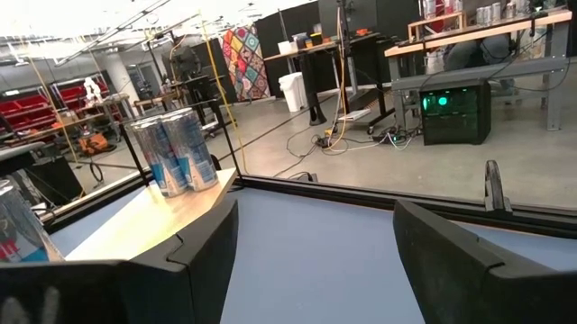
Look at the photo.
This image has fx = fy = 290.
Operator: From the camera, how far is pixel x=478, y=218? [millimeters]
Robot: Approximately 337 mm
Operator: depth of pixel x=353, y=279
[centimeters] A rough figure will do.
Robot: Approximately 30 cm
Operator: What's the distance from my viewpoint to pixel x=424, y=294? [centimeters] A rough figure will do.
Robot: Approximately 8 cm
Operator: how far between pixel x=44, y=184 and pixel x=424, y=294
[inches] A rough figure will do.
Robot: Approximately 140 in
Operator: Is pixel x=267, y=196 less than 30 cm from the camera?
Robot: No
